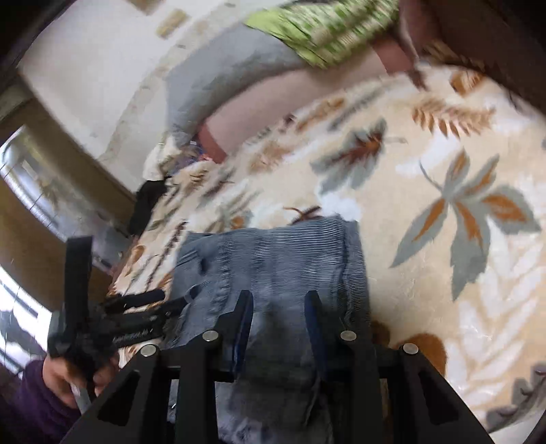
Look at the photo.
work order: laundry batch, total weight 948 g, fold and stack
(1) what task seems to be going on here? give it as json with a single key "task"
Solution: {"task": "handling or folding a piece of cloth on a bed"}
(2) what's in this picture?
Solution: a black gripper is held over a dark bluish-grey piece of cloth on a bed with a leaf-patterned cover, with cushion-like things and a green striped cloth further back.
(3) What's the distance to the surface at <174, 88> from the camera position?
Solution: 62.3 cm
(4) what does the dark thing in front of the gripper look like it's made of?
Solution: it looks like it's made of fabric.
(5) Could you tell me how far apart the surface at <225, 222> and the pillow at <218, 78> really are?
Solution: 52.3 cm
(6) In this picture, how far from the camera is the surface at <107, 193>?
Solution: 108.9 cm
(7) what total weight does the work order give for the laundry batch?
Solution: the work order gives a total weight of 948 g.
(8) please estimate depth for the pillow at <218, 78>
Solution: 51.6 cm
